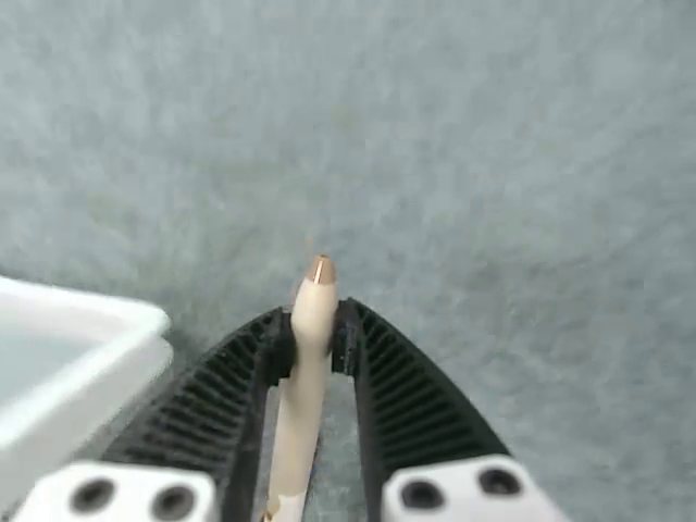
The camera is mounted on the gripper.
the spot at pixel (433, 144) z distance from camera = 8.3 in.
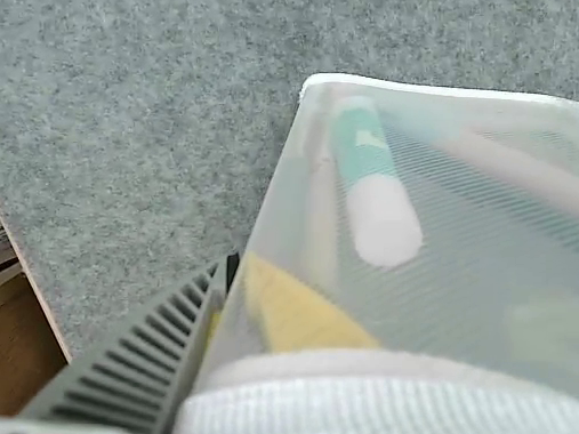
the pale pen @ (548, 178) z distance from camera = 7.7 in.
